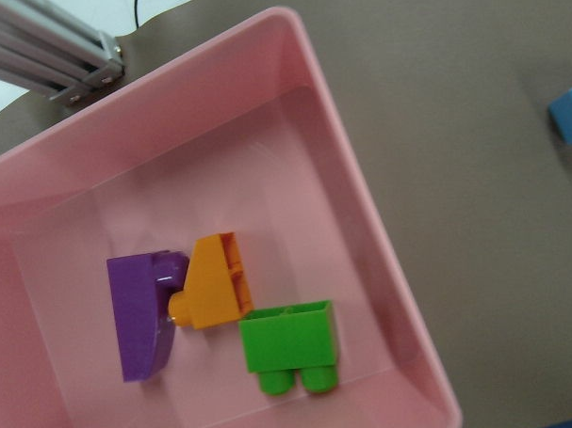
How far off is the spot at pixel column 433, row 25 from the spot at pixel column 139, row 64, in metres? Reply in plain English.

The spot at pixel column 139, row 64 and the spot at pixel column 433, row 25 are 0.233 m apart.

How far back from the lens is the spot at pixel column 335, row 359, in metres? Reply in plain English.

The spot at pixel column 335, row 359 has a depth from the camera of 0.296 m.

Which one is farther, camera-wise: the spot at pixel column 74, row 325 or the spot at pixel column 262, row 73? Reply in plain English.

Given the spot at pixel column 74, row 325 and the spot at pixel column 262, row 73, the farther one from the lens is the spot at pixel column 74, row 325.

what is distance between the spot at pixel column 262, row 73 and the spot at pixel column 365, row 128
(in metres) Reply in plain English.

Straight-line distance, the spot at pixel column 262, row 73 to the spot at pixel column 365, row 128: 0.086 m.

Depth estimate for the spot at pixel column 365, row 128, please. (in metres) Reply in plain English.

The camera is separated from the spot at pixel column 365, row 128 by 0.322 m.

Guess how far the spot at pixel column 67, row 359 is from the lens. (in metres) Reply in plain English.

The estimated depth of the spot at pixel column 67, row 359 from the camera is 0.380 m.

